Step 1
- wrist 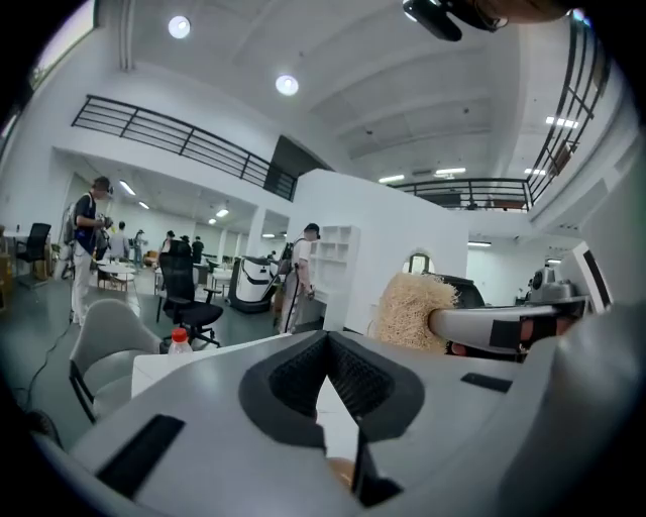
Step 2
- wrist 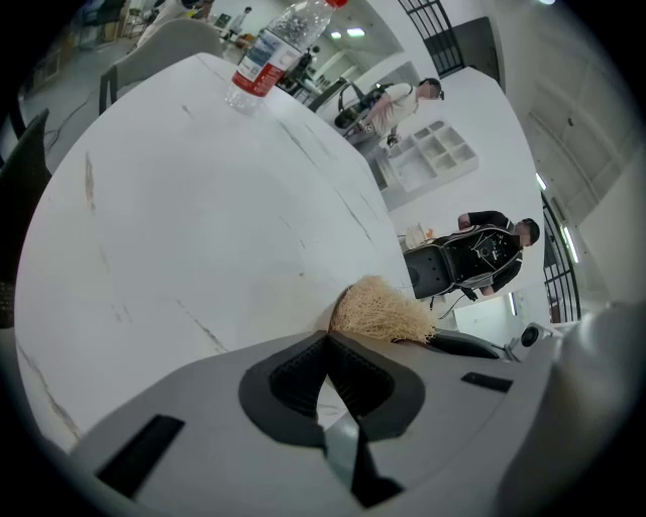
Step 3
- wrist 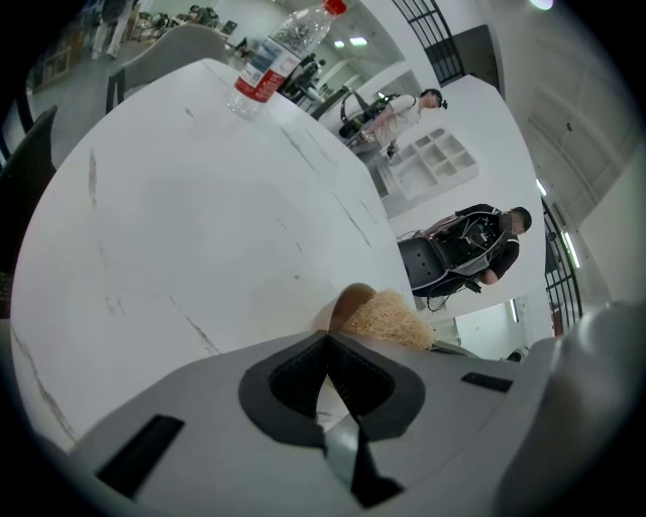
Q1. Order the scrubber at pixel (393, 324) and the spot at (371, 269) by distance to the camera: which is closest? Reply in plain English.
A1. That's the scrubber at pixel (393, 324).

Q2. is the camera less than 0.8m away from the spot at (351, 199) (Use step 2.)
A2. yes

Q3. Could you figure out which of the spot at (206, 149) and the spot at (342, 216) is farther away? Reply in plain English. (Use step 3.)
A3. The spot at (342, 216) is further away.

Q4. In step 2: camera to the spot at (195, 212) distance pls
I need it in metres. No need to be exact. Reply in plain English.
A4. Approximately 0.1m.

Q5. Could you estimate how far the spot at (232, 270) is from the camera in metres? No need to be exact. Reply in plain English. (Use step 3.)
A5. 0.1m.

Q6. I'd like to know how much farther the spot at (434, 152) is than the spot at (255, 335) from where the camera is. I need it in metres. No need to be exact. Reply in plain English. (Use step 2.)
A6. It's 1.6m deeper.

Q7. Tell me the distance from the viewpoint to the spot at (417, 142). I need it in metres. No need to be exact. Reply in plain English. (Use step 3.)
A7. About 1.9m.

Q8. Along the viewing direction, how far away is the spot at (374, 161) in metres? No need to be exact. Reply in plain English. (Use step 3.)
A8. I'd estimate 2.0m.

